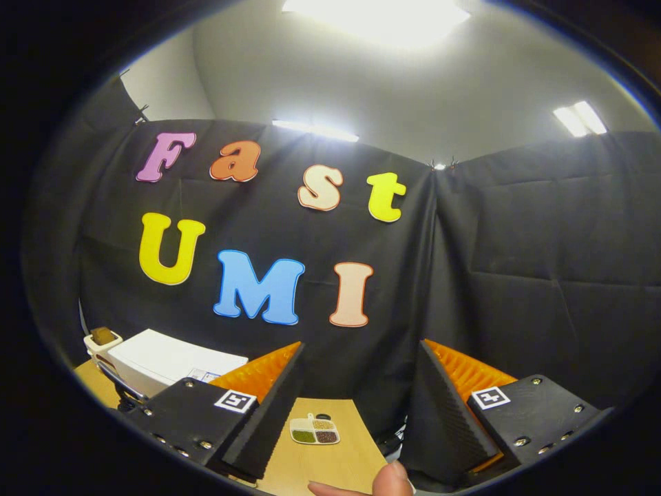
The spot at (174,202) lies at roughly 71.0 cm from the camera.
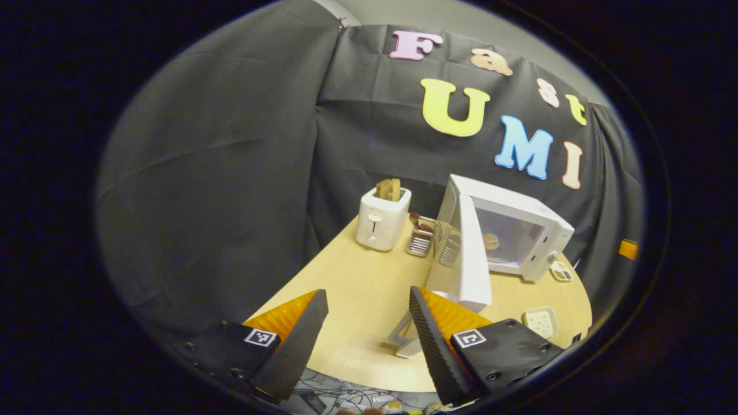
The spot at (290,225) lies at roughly 81.5 cm from the camera.
